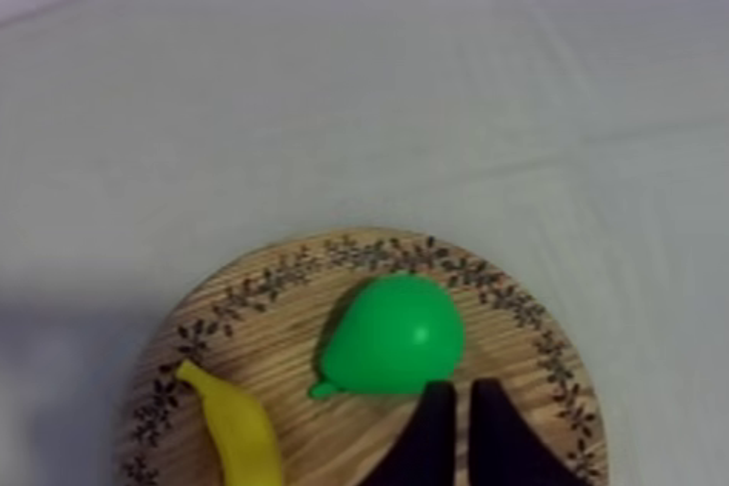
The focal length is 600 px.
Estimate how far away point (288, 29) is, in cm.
42.5
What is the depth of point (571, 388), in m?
0.43
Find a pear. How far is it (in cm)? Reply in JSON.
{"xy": [394, 349], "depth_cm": 33.7}
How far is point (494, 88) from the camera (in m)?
0.48
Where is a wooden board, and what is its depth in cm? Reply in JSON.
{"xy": [243, 326], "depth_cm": 35.3}
